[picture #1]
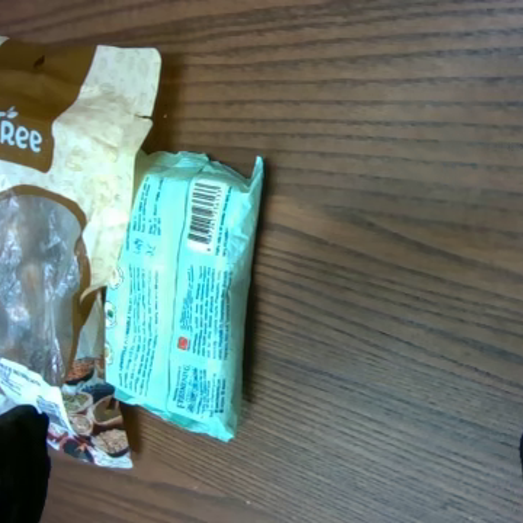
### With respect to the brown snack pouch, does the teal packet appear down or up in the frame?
down

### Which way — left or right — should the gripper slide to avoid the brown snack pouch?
right

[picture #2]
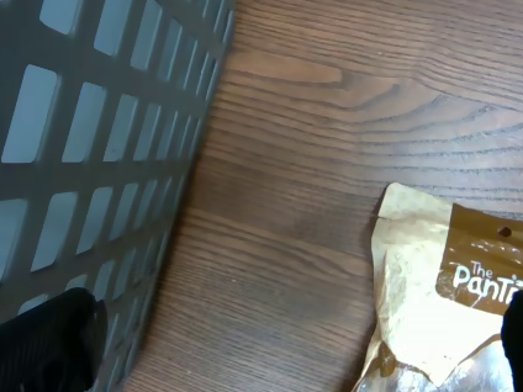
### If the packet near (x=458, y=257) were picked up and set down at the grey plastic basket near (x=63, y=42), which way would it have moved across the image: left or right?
left

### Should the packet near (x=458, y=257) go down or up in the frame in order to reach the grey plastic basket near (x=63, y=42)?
up

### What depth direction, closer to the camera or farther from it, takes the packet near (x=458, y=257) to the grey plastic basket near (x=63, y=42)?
closer

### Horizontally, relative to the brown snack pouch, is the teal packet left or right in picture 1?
right

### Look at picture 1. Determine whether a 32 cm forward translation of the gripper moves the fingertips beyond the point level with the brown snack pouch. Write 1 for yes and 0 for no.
1

